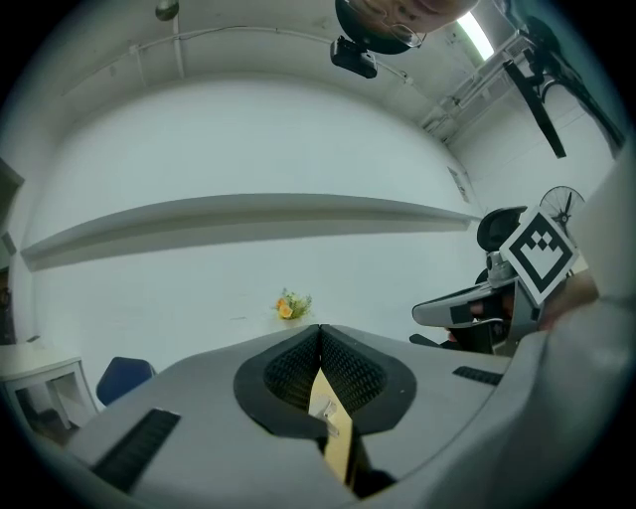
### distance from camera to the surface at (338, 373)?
8.1 centimeters

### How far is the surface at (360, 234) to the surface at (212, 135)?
109.9 centimeters

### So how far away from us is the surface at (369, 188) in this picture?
86.4 centimeters

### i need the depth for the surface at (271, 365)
6.0 centimeters

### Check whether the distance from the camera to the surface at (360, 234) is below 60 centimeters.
no

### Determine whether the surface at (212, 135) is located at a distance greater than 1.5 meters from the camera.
no

